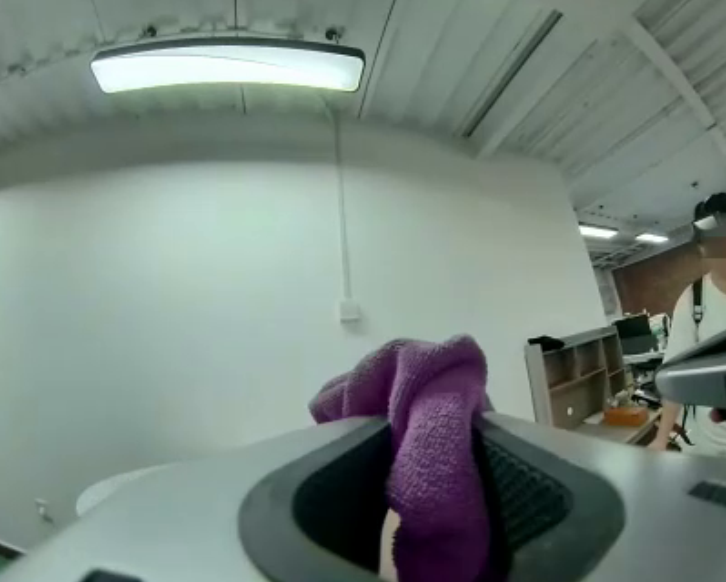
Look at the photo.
Prompt: Tell which is farther away: the cloth at <437, 482> or the spot at pixel <332, 257>.
Response: The spot at pixel <332, 257>

Prompt: How far is it from the cloth at <437, 482> over to the spot at pixel <417, 213>, in metres?
Response: 1.48 m

Prompt: How far does the spot at pixel <623, 75> lie from the point of view of this shot, in metres?
Response: 0.96 m

